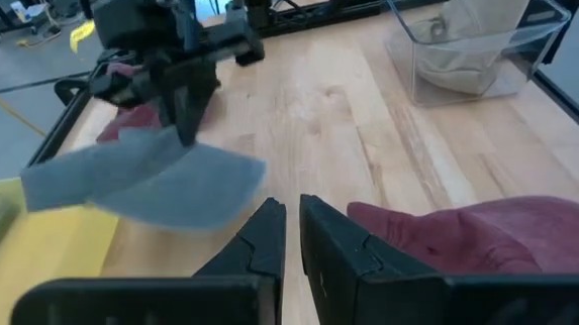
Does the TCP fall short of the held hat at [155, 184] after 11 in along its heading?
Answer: no
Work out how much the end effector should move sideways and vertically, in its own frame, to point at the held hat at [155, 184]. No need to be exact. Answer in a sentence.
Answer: The in-plane displacement from the gripper axis to the held hat at [155, 184] amounts to 4 in to the left and 3 in down.
